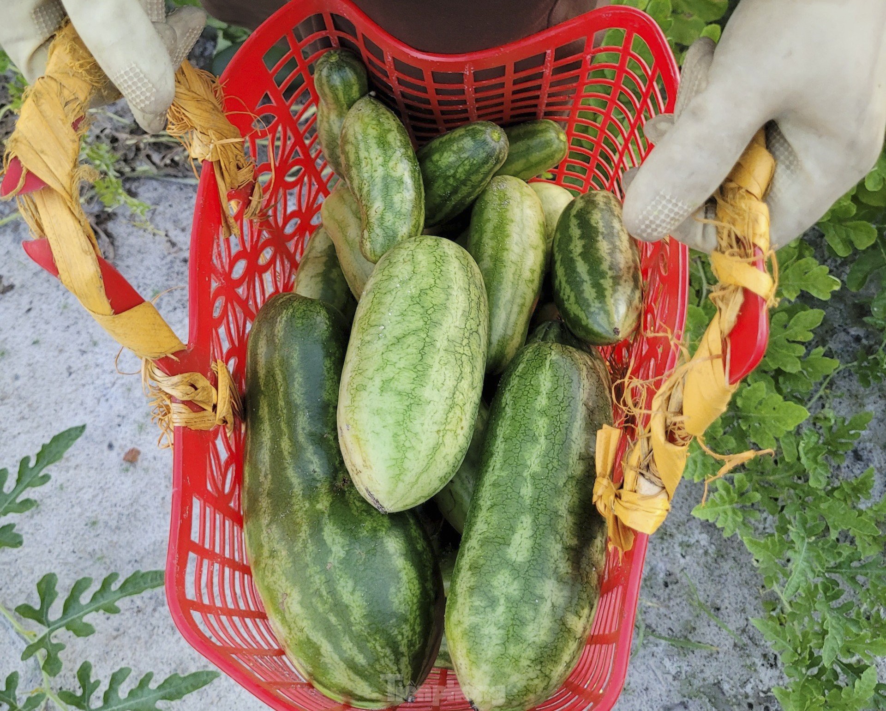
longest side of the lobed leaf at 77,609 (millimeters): 118
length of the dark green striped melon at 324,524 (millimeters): 283
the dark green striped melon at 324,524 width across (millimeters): 114
